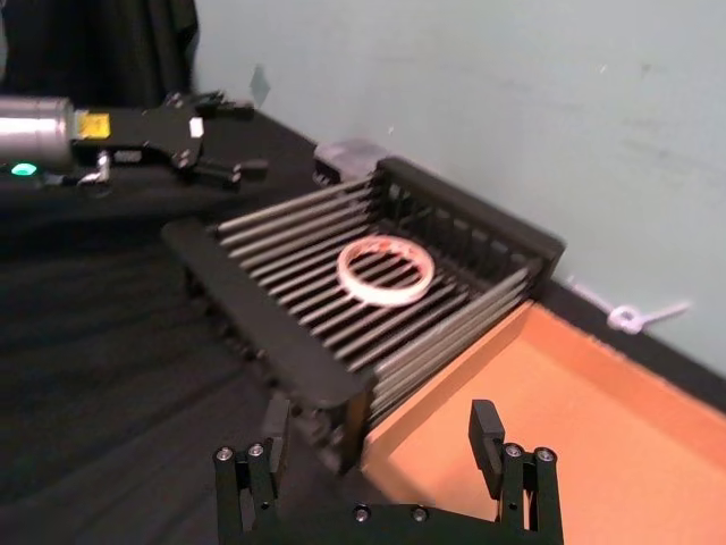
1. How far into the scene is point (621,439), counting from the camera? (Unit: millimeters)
330 millimeters.
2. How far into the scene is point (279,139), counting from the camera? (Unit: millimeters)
747 millimeters.
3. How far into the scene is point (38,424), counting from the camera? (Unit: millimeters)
306 millimeters.
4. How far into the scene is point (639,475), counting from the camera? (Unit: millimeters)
309 millimeters.
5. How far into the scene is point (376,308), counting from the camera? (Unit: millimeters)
417 millimeters.
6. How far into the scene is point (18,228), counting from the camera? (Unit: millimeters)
485 millimeters.
